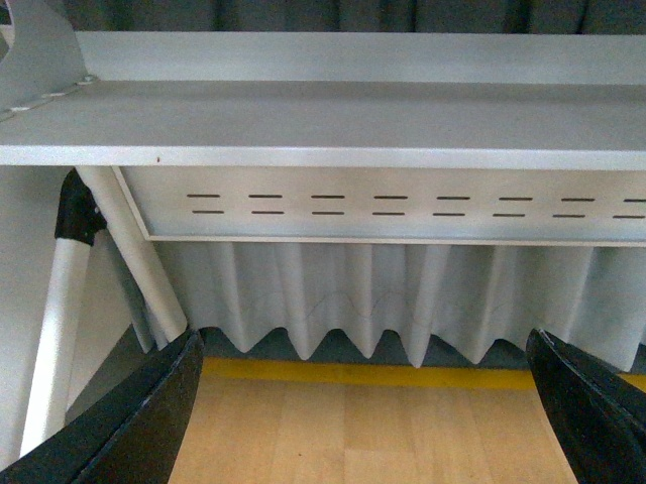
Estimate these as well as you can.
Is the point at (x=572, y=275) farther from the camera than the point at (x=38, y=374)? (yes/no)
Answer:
Yes
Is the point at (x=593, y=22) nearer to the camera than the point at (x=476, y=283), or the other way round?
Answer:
The point at (x=593, y=22)
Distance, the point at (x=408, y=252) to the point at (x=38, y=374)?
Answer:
53.0 centimeters
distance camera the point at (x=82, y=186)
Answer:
51.5 centimeters
